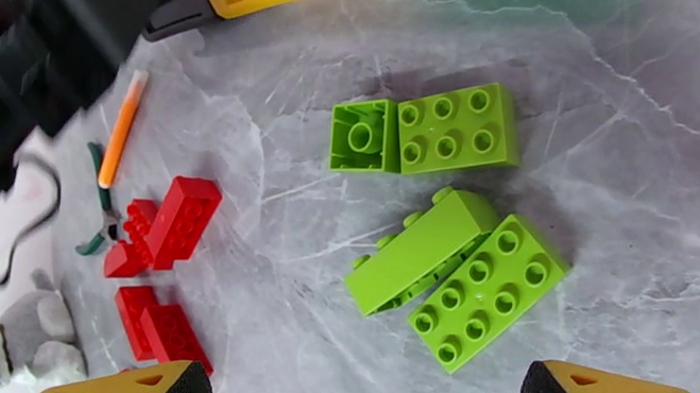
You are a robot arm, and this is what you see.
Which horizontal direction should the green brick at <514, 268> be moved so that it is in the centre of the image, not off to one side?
left
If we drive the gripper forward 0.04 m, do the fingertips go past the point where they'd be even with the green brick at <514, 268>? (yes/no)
no
